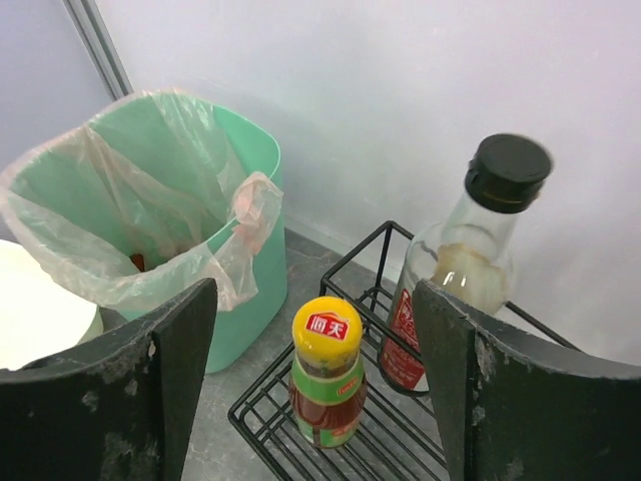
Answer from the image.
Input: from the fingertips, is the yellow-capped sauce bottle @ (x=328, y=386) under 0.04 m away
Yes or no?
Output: no
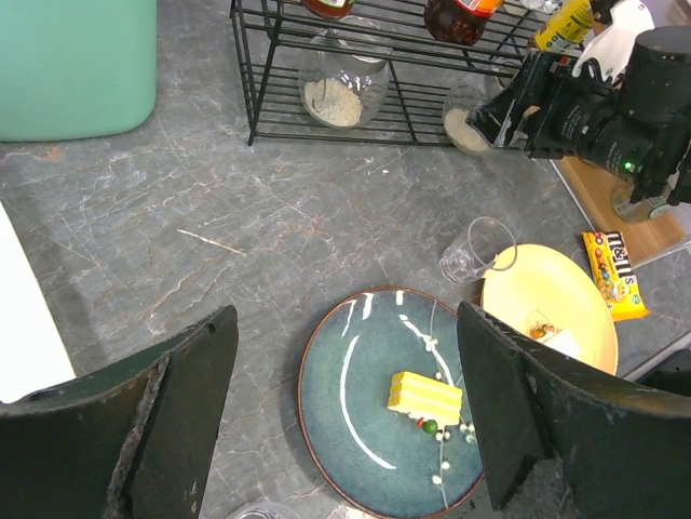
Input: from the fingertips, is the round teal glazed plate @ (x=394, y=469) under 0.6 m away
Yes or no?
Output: yes
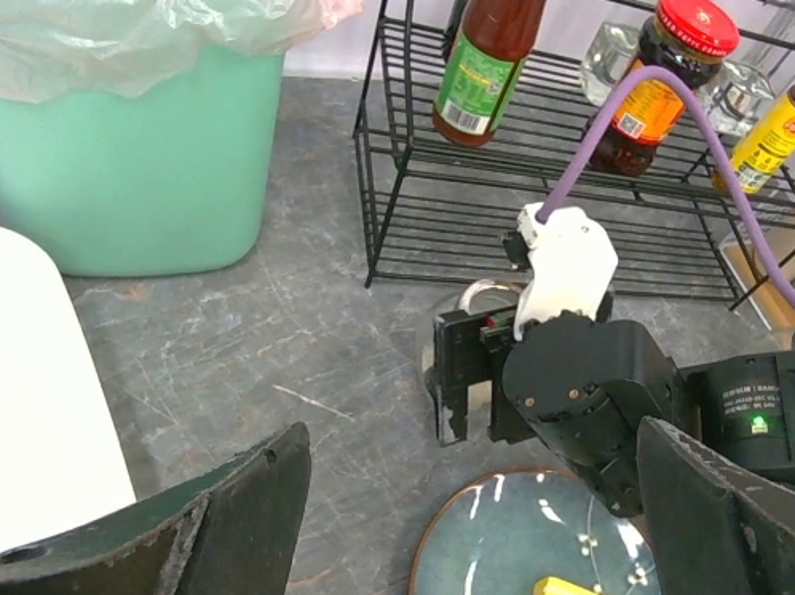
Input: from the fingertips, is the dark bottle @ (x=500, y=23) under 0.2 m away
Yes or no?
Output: no
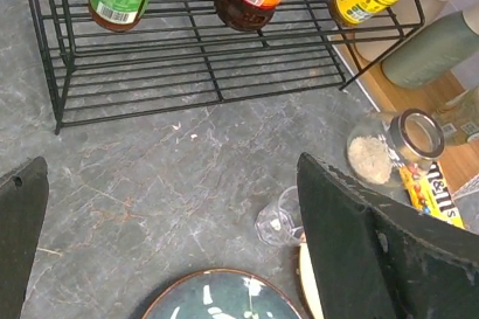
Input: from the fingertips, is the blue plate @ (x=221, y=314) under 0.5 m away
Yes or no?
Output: yes
